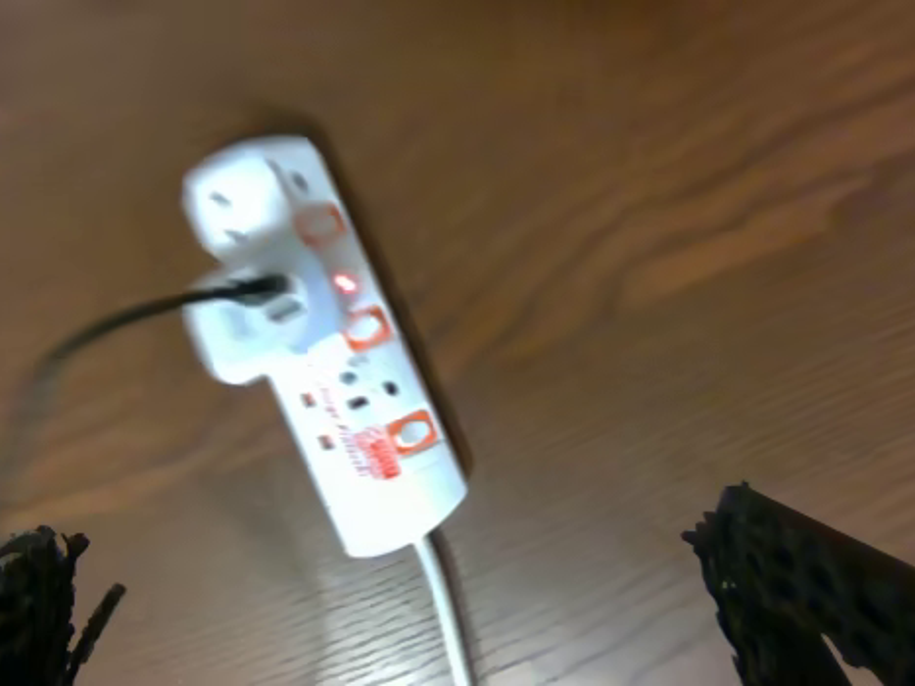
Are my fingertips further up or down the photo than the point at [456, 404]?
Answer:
down
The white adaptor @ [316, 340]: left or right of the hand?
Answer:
left
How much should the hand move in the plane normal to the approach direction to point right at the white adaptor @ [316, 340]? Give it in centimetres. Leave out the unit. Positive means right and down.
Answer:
-2.3, 5.0
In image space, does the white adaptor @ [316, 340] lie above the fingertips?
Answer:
yes
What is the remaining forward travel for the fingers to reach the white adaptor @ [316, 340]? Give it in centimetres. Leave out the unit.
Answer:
18.3
